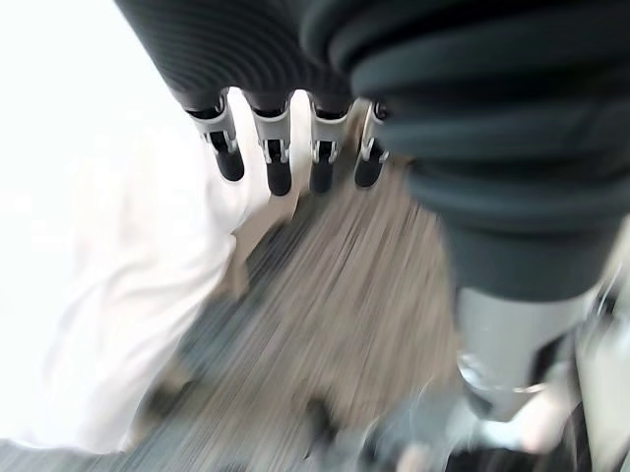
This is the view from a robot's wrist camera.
How far from the camera would you say pixel (195, 404) is?
A. 9.1 in B. 29.3 in C. 5.1 in D. 16.3 in
B
From the camera's point of view, is pixel (224, 28) more than 1.2 in away?
A. Yes B. No
A
Next, the distance between pixel (285, 61) and pixel (414, 122).
A. 10.3 in B. 5.4 in C. 1.5 in D. 2.8 in
C
So how far away from us is pixel (498, 297) in this picture?
A. 6.9 in B. 3.3 in
B
How far into the scene is pixel (414, 122), counting from the camera?
A. 1.6 in B. 5.0 in C. 3.5 in D. 2.4 in
D
Kindly provide the distance between pixel (454, 231) and pixel (255, 45).
A. 1.4 in B. 2.5 in C. 0.7 in
B
Depth estimate for pixel (454, 231), please.
A. 3.0 in B. 5.8 in
A
